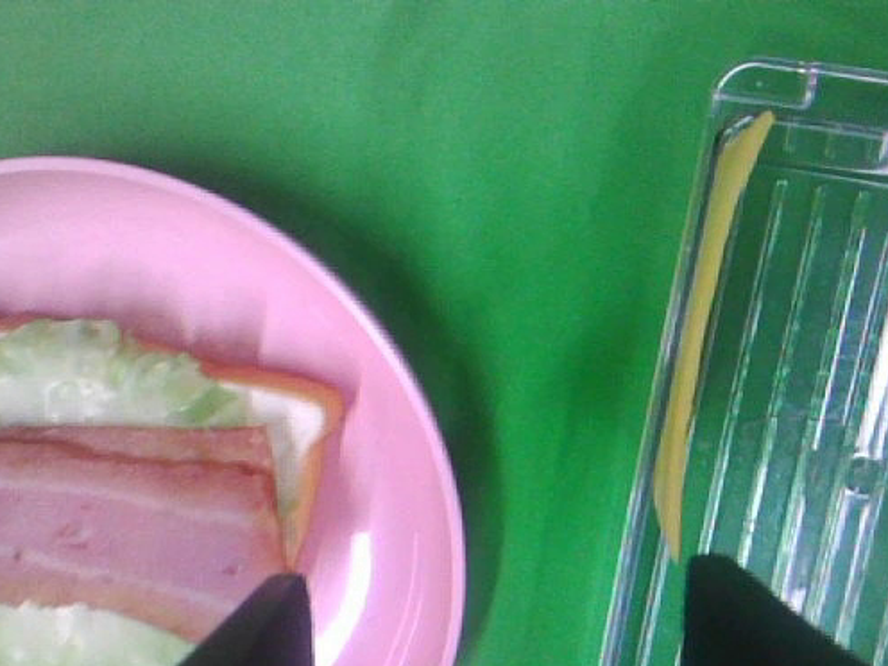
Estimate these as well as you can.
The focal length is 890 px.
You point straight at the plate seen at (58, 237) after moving 12 cm left and 2 cm up.
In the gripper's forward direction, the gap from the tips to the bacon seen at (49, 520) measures 12 cm.
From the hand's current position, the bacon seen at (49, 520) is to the left.
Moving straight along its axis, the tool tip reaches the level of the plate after 16 cm.
